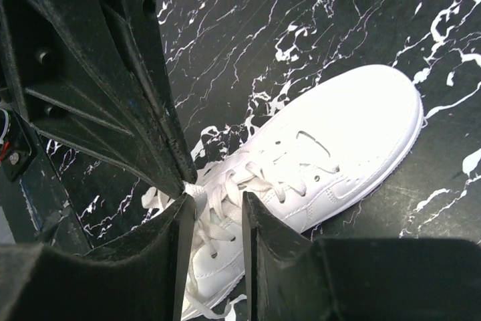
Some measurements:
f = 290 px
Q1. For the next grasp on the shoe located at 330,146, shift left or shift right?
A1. Right

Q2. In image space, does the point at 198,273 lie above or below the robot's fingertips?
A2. Below

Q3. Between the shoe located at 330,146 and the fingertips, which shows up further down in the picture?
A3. The fingertips

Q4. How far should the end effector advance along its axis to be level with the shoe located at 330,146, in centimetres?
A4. 4 centimetres

